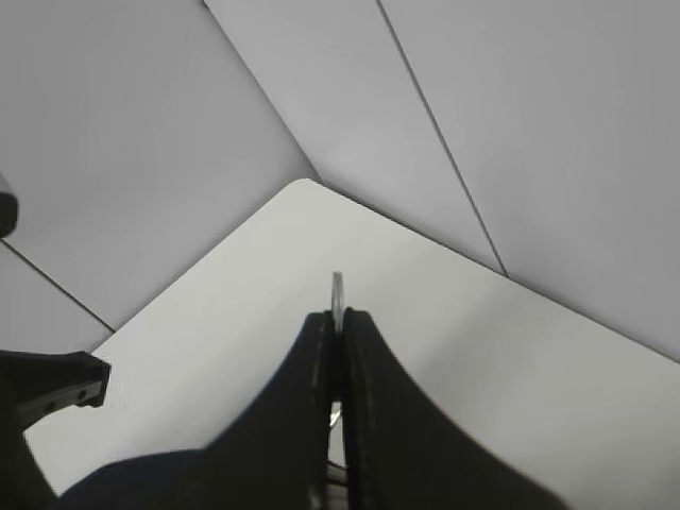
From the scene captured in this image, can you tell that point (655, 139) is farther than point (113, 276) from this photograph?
No

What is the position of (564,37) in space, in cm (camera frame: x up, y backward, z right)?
(8.1, -21.4, 9.1)

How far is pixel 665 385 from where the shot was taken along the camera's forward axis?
1.001 feet

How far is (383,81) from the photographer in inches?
14.80

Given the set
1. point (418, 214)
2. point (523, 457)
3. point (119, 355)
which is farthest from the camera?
point (119, 355)

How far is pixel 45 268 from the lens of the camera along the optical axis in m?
0.65

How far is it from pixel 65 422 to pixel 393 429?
2.237ft

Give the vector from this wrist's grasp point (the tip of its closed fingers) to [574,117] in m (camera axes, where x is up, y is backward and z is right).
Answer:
(0.080, -0.122, 0.108)

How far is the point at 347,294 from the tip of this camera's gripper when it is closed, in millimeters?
401

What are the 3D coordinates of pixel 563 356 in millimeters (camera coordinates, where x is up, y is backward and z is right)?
(-81, -352, 148)

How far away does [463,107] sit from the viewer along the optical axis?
31.4 centimetres

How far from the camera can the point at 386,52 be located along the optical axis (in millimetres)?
344

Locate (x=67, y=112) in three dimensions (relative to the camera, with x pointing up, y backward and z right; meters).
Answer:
(0.142, -0.605, -0.316)

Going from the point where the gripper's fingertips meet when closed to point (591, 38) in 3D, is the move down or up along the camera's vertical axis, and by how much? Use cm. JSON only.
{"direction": "up", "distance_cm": 10.2}

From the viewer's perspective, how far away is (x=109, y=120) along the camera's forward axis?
63.1 cm

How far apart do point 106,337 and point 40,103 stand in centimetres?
31.5

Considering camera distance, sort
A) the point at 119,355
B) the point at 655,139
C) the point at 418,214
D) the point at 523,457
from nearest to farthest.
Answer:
the point at 655,139
the point at 523,457
the point at 418,214
the point at 119,355

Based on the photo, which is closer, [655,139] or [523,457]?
[655,139]

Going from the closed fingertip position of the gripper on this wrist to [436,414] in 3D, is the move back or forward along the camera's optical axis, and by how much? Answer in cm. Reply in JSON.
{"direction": "back", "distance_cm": 4.4}

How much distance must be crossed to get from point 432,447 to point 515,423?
0.30m

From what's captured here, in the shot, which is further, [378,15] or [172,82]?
[172,82]

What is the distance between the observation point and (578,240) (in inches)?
12.37

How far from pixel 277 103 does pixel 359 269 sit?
0.27 metres

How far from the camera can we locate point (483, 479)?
60mm

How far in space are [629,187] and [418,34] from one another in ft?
0.46

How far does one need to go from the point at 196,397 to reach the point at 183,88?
377mm

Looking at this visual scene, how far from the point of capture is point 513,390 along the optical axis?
1.160 feet
